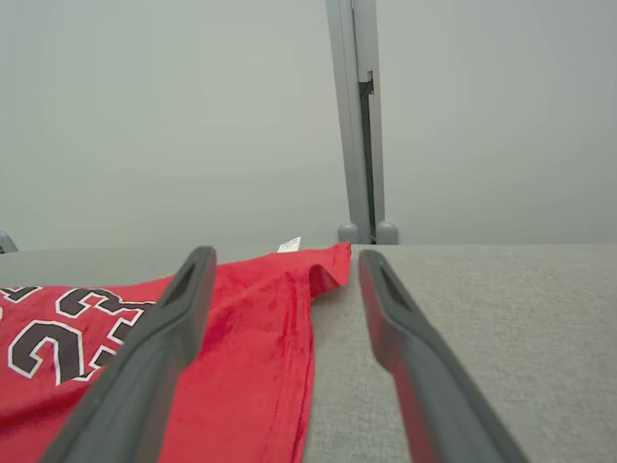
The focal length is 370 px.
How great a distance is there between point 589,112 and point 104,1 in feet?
2.50

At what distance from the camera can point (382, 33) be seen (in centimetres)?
52.0

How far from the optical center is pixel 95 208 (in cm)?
81.7

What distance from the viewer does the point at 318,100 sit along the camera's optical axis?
583 millimetres

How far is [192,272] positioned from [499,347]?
222 millimetres

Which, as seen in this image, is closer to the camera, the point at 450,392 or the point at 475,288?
the point at 450,392

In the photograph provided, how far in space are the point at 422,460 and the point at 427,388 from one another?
0.039 ft

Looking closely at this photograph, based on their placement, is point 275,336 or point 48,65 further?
point 48,65

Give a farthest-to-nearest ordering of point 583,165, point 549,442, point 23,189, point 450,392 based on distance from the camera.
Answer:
point 23,189
point 583,165
point 549,442
point 450,392

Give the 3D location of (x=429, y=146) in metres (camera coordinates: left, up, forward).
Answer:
(-0.189, 0.135, 0.581)

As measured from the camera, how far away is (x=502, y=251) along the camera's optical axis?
1.165ft

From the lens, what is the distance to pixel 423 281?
0.32 metres

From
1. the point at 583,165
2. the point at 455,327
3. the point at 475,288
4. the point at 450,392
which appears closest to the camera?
the point at 450,392

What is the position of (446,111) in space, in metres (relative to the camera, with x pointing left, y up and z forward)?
(-0.205, 0.179, 0.549)

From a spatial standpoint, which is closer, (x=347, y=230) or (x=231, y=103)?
(x=231, y=103)

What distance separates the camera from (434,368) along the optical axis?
6.9 cm

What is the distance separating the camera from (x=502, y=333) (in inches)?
9.79

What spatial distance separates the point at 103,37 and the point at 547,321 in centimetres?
75.3

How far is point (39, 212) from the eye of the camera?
87.3 cm

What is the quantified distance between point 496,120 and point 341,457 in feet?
1.70

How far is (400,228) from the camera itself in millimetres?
665

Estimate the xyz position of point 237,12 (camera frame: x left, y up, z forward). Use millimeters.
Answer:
(107, 333, 547)
